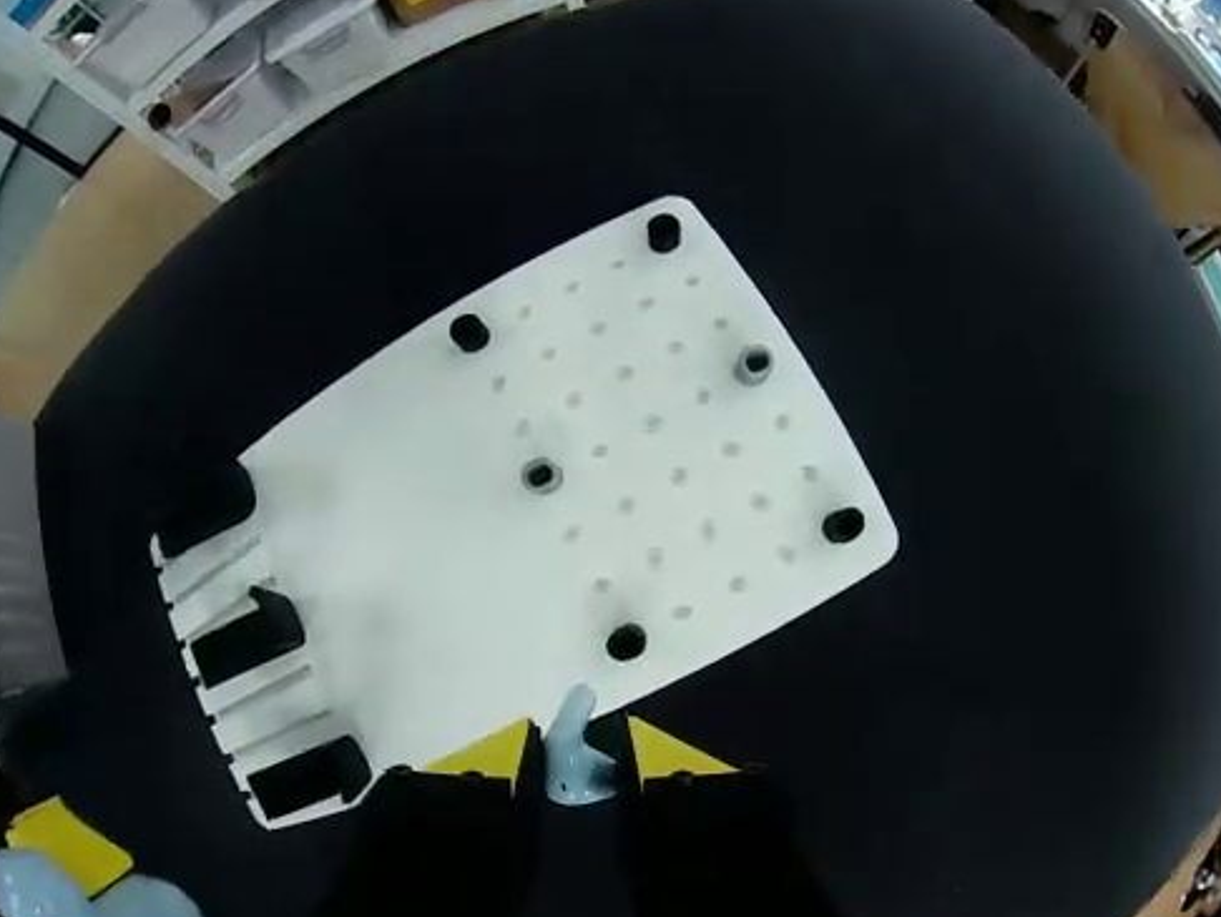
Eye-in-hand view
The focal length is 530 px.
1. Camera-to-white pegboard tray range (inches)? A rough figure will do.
7 in.
